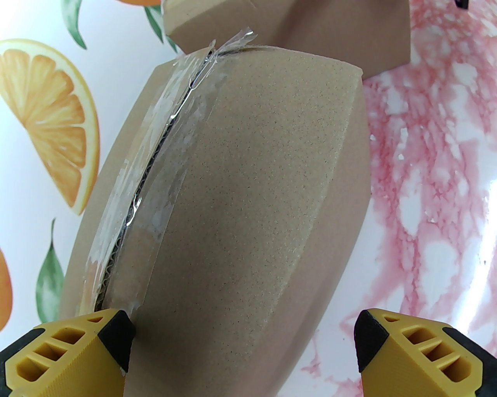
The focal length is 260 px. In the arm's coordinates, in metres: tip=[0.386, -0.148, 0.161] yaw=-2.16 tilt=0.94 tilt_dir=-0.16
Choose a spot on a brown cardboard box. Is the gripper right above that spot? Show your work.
Brown cardboard box: pixel (365, 33)
Going straight down, the gripper lands at: (227, 320)
Offset right in the image ≈ 0.106 m
Offset up in the image ≈ 0.227 m
Image right, in the arm's axes = (cos(yaw), sin(yaw)) = (cos(-2.16), sin(-2.16)) = (-0.556, -0.831)
Image up, in the arm's axes = (-sin(yaw), cos(yaw)) = (0.831, -0.556)
Move = offset right × image right + offset up × image up = 0.106 × (-0.556, -0.831) + 0.227 × (0.831, -0.556) = (0.130, -0.214) m
Target = tip + move = (0.386, -0.148) + (0.130, -0.214) = (0.516, -0.362) m
Distance to move = √(0.130² + (-0.214)²) = 0.250 m
Lined up (within 0.02 m)? 0.250 ≥ 0.02, so no
